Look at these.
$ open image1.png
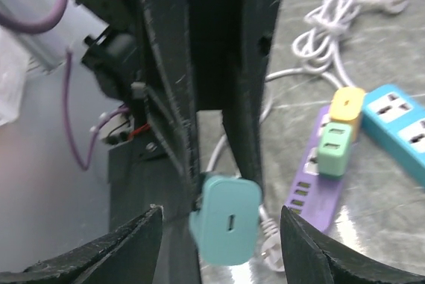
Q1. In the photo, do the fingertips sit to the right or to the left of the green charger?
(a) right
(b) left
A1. b

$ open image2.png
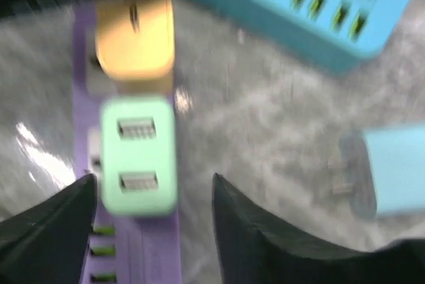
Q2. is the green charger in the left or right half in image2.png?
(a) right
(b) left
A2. b

